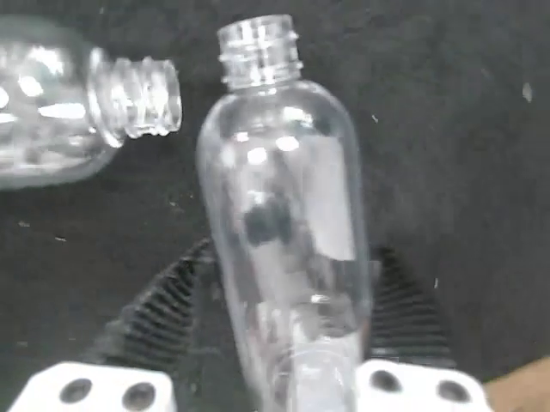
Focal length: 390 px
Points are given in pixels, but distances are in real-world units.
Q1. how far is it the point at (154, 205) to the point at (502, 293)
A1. They're about 14.4 centimetres apart.

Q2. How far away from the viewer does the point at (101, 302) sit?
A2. Roughly 15.2 centimetres from the viewpoint.

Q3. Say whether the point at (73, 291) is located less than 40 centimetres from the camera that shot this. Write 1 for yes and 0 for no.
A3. 1

